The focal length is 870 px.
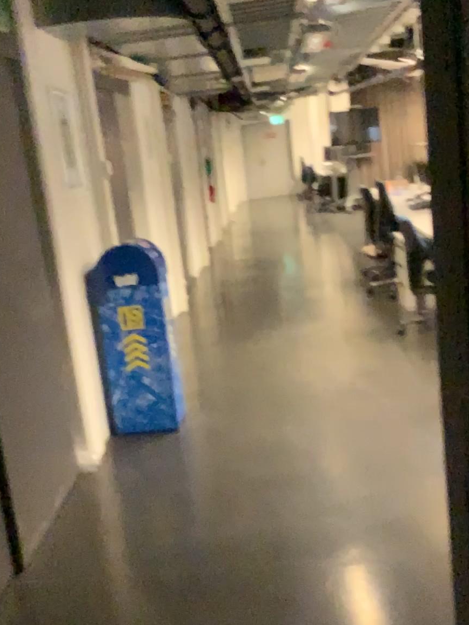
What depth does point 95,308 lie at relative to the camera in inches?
190

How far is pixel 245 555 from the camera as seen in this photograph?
3.27 metres

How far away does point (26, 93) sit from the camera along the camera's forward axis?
407 cm

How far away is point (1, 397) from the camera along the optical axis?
331 cm

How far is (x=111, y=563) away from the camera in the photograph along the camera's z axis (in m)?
3.32

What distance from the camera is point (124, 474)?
14.0 ft

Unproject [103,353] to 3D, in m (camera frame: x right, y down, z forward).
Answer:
(-0.74, 0.23, 4.84)

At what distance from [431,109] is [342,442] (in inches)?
136

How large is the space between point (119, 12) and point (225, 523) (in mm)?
2633

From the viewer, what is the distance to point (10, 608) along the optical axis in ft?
9.81

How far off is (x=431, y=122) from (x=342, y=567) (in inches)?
95.0

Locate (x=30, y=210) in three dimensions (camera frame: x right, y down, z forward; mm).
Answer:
(-928, -460, 3944)

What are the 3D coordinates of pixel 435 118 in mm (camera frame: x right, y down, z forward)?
(214, -206, 948)

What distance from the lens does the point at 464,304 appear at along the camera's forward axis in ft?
3.19

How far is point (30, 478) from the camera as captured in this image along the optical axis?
11.5ft
